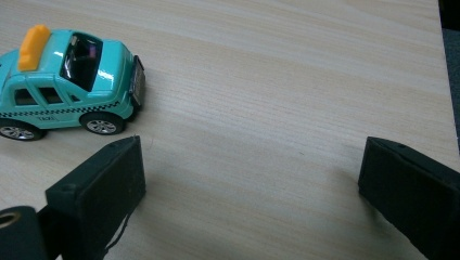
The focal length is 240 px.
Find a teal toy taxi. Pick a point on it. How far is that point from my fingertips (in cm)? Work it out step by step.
Where the fingertips would meet: at (248, 143), depth ≈ 11.2 cm
Teal toy taxi: at (67, 81), depth ≈ 8.6 cm
Ahead = object depth − fingertip depth = 8.6 − 11.2 = -2.6 cm
Right of the fingertips ≈ -6.8 cm
Down from the fingertips ≈ -2.4 cm
Total distance = √(ahead² + right² + down²) = √((-2.6)² + (-6.8)² + (-2.4)²) = 7.7 cm
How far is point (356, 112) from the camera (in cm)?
11.5
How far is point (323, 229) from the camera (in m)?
0.090
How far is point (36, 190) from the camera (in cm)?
9.8
